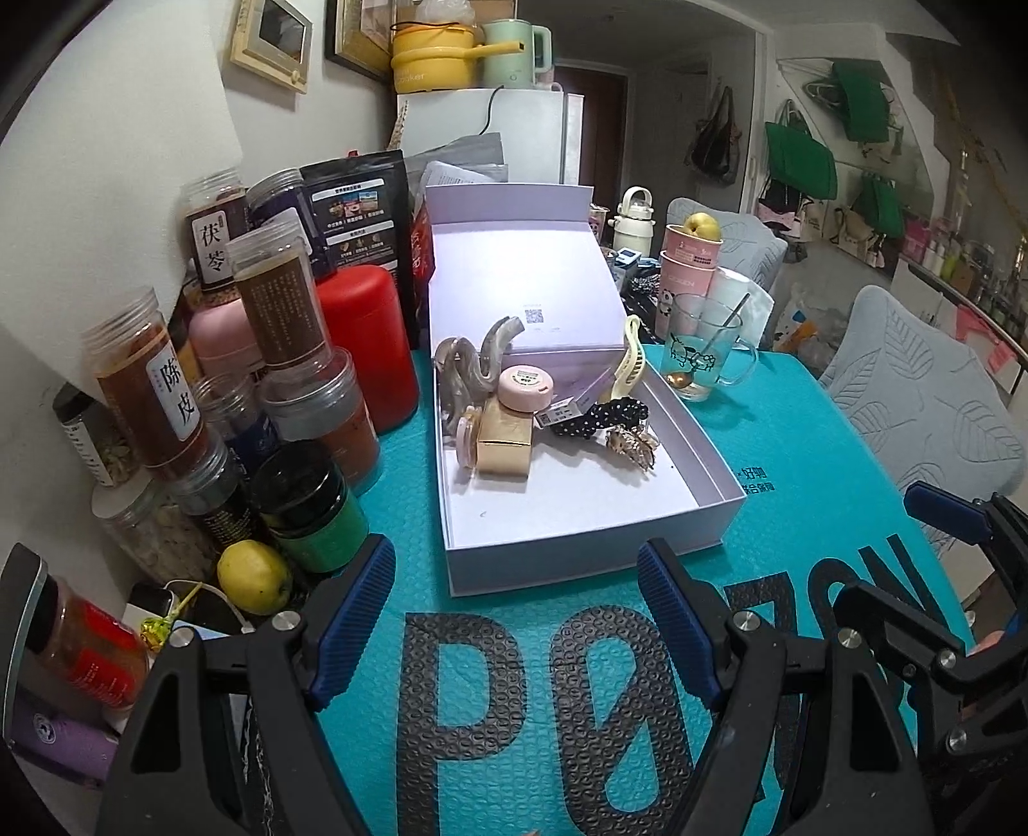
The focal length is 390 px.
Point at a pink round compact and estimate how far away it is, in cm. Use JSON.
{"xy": [526, 387], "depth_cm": 33.9}
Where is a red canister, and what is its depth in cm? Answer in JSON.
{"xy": [358, 300], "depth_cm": 30.2}
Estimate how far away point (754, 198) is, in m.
1.442
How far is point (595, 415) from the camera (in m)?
0.348
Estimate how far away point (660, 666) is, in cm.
21.6
